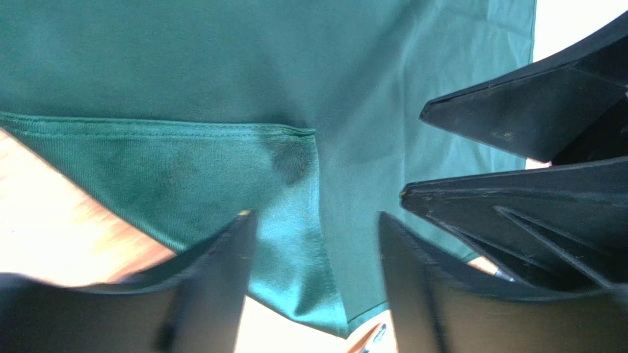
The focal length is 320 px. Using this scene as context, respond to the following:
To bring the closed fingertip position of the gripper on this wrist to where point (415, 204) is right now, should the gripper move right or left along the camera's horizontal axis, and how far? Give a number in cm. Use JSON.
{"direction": "right", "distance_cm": 4.2}

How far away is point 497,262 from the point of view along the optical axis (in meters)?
0.13

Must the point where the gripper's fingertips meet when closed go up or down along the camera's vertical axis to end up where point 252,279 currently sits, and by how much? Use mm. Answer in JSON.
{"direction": "down", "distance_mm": 40}

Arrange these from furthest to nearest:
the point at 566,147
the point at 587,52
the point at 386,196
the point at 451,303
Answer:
the point at 386,196
the point at 566,147
the point at 587,52
the point at 451,303

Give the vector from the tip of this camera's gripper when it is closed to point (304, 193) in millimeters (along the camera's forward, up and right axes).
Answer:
(53, 10, -8)

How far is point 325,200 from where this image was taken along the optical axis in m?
0.21

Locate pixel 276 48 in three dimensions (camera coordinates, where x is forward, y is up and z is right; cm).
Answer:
(18.0, 7.4, -2.3)

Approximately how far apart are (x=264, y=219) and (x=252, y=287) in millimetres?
41

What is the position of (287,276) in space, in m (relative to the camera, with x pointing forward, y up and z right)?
(0.203, -0.062, -0.020)

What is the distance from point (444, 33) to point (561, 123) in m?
0.14

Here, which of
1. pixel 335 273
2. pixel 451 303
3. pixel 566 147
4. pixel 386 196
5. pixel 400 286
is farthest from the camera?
pixel 386 196

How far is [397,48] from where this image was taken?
9.29 inches

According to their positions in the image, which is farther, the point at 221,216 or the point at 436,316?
the point at 221,216

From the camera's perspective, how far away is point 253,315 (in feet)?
0.63

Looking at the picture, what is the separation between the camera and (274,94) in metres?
0.18

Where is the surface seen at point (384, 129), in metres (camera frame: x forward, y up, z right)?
(0.239, 0.038, 0.050)

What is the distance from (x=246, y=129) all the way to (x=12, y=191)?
100 mm

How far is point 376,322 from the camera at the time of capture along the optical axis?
260 millimetres

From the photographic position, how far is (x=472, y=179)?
12.4 centimetres

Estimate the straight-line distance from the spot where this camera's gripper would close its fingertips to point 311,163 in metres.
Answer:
0.06

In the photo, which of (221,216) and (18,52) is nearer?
(18,52)

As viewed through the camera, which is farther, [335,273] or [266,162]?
[335,273]

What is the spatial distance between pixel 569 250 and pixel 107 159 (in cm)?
18.8

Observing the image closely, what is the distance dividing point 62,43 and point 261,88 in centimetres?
8.7

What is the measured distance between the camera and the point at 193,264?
84 mm

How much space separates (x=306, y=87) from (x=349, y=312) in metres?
0.17

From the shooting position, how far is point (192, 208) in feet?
0.53
